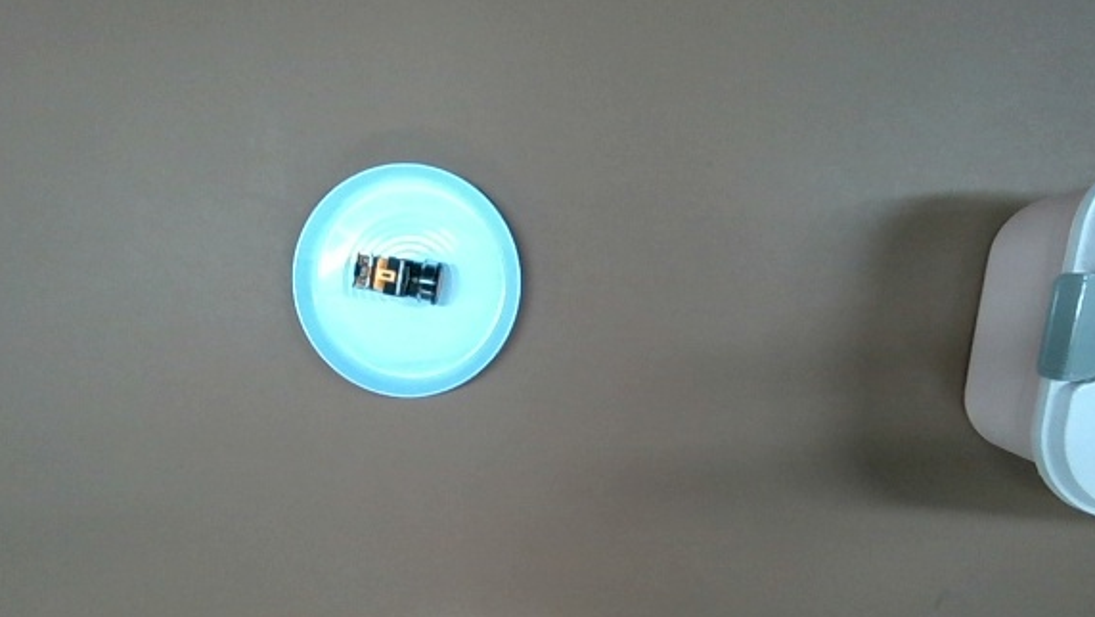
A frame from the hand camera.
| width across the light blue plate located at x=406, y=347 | 18 cm. |
